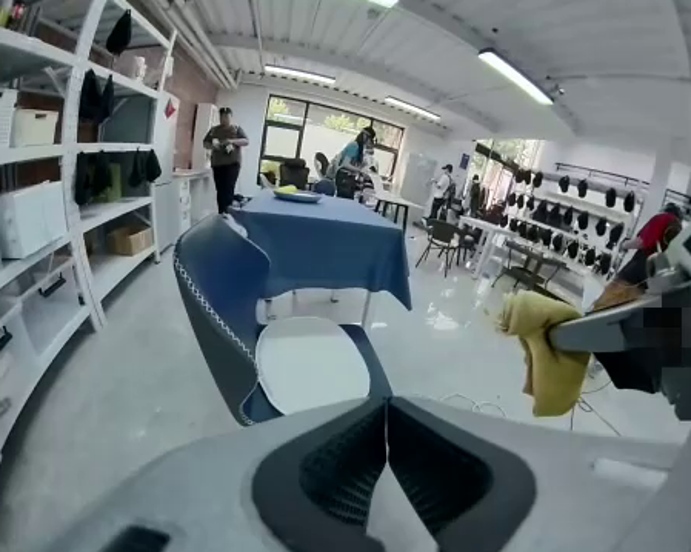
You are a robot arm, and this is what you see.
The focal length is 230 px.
Need the farther of the point at x=493, y=369 and the point at x=573, y=360 from the camera.
(A) the point at x=573, y=360
(B) the point at x=493, y=369
(B)
Need the farther of the point at x=519, y=125 and the point at x=520, y=371 from the camera.
(A) the point at x=520, y=371
(B) the point at x=519, y=125
(B)
Need the farther of the point at x=528, y=212 and the point at x=259, y=151 from the camera.
(A) the point at x=259, y=151
(B) the point at x=528, y=212
(A)
Distance from the point at x=520, y=371 to the point at x=519, y=125?
(A) 13.45 meters
(B) 8.22 meters
(C) 3.06 meters
(D) 5.02 meters
(D)
Please tell me the depth of the point at x=491, y=243 as seen from the camera.
(A) 4.69 meters
(B) 2.95 meters
(B)
How far is the point at x=493, y=369 to the point at x=528, y=212?
(A) 3.26 meters
(B) 1.59 meters
(C) 0.77 meters
(A)
